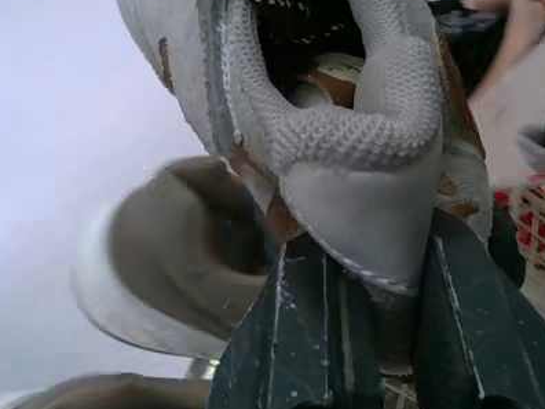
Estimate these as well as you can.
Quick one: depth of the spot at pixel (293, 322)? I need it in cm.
Its depth is about 6.2 centimetres.
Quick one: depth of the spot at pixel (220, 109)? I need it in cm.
Its depth is about 8.5 centimetres.
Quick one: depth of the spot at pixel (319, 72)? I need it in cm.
Its depth is about 9.1 centimetres.
